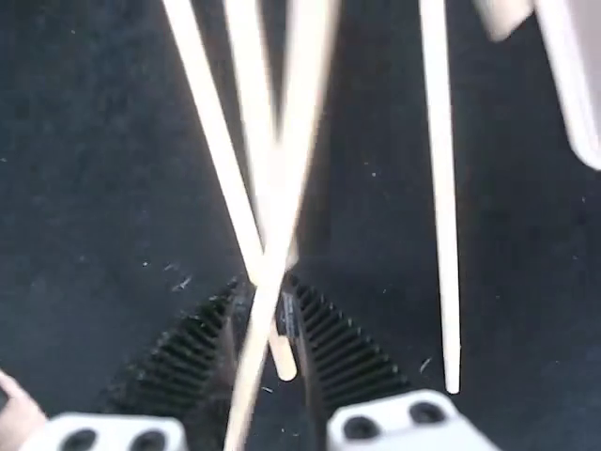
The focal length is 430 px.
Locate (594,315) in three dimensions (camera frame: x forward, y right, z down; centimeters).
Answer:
(16.1, 11.3, 3.6)

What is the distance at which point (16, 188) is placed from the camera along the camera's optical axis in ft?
0.40

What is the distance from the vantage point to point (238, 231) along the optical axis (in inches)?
5.14

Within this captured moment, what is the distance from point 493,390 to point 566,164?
0.307 feet

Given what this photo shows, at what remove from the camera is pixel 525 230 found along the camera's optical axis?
14.3cm

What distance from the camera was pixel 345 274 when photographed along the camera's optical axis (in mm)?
143

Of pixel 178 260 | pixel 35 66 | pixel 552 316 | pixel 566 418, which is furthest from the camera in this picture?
pixel 566 418

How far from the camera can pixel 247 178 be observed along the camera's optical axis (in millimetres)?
123

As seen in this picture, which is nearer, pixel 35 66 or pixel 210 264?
pixel 35 66

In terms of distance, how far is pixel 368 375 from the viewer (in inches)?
3.52

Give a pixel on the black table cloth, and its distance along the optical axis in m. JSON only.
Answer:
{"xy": [84, 189], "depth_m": 0.123}

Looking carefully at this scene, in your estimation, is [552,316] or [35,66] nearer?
[35,66]

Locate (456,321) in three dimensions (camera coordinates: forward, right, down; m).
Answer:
(0.154, 0.058, 0.037)

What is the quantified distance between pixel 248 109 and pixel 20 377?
0.12 m

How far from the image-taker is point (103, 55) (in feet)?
0.36

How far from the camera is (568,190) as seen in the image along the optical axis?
13.8cm

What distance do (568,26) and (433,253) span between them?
7.4 cm
